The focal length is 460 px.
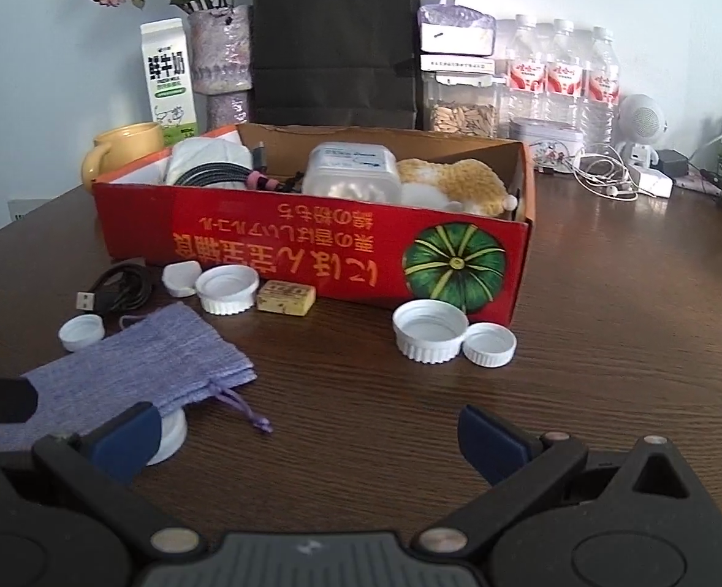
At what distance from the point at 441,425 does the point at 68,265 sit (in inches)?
13.57

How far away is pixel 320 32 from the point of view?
0.60 metres

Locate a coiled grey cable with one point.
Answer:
(212, 176)

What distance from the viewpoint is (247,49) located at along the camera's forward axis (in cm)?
64.2

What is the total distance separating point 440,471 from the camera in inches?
7.21

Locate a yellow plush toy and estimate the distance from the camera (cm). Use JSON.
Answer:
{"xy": [457, 179], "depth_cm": 35.5}

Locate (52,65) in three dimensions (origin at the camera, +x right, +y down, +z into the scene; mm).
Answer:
(-746, -578, 837)

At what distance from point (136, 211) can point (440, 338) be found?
9.34 inches

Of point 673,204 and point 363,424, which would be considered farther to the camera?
point 673,204

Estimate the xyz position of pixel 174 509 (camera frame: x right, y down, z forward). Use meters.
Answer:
(-0.074, 0.088, 0.160)

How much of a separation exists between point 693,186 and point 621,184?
0.20 meters

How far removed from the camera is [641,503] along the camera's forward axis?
60 millimetres

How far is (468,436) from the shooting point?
0.12 meters

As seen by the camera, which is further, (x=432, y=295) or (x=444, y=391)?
(x=432, y=295)

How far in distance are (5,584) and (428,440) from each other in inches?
7.18

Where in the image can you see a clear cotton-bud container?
(351, 169)

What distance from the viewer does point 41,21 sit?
77.7 cm

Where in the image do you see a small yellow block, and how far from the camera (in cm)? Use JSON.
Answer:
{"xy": [285, 297], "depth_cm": 28.0}

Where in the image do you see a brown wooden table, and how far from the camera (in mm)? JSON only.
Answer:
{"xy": [646, 322], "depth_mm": 278}

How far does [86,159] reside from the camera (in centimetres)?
45.5

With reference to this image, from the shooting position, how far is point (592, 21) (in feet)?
1.86

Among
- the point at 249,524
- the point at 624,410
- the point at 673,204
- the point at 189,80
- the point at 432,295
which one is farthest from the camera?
the point at 189,80
